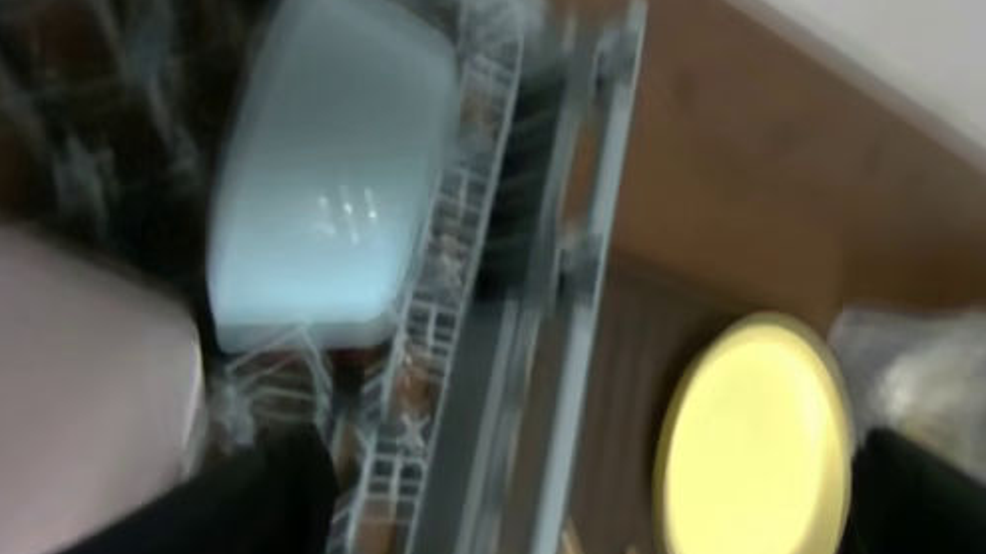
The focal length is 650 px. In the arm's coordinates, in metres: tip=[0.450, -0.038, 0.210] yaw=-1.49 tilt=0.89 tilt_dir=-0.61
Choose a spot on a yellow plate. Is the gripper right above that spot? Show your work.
Yellow plate: pixel (757, 441)
Spot straight below the gripper: (267, 386)
Error right in the picture ≈ 0.312 m
Error up in the picture ≈ -0.044 m
Picture right, in the arm's axes = (cos(yaw), sin(yaw)) = (cos(-1.49), sin(-1.49)) = (0.081, -0.997)
Picture up, in the arm's axes = (-sin(yaw), cos(yaw)) = (0.997, 0.081)
Move = error right × picture right + error up × picture up = 0.312 × (0.081, -0.997) + (-0.044) × (0.997, 0.081) = (-0.019, -0.315) m
Target = tip + move = (0.450, -0.038) + (-0.019, -0.315) = (0.431, -0.353) m
Length of the move = √((-0.019)² + (-0.315)²) = 0.316 m
Lined up (within 0.02 m)? 0.316 ≥ 0.02, so no
